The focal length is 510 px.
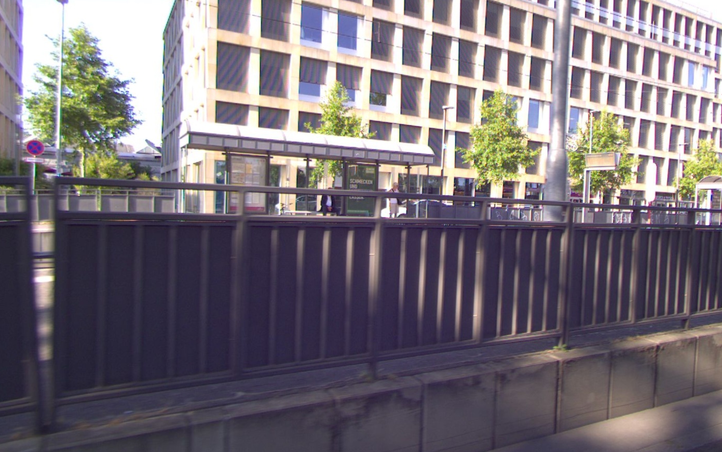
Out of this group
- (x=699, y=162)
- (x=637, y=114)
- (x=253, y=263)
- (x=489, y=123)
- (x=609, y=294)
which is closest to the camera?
(x=253, y=263)

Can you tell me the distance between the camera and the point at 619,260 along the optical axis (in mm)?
3547

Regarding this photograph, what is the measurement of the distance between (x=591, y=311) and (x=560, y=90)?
1.49 meters

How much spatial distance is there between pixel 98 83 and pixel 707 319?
2591cm

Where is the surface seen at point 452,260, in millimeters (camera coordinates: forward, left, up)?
(2913, -532, -192)

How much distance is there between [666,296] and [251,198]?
49.1 ft

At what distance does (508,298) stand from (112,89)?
26.9m

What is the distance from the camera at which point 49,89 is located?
2439 centimetres

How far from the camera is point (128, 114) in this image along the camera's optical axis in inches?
1049

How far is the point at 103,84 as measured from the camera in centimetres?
2603

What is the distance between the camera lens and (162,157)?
193ft

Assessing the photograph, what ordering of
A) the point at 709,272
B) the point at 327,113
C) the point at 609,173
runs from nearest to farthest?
the point at 709,272 < the point at 327,113 < the point at 609,173

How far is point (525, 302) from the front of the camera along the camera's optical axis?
3.20 m

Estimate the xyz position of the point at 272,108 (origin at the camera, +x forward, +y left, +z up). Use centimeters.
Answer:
(3603, 605, 780)

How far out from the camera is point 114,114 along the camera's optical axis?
24.7 meters

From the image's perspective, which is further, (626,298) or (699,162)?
(699,162)

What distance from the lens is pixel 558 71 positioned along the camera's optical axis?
11.5 ft

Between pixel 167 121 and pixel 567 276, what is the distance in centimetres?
5811

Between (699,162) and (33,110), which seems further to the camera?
(699,162)

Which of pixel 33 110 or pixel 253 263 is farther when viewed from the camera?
pixel 33 110

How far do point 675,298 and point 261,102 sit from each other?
1336 inches

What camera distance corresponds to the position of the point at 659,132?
55061mm

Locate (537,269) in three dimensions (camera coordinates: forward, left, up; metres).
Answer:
(3.21, -1.14, -0.27)
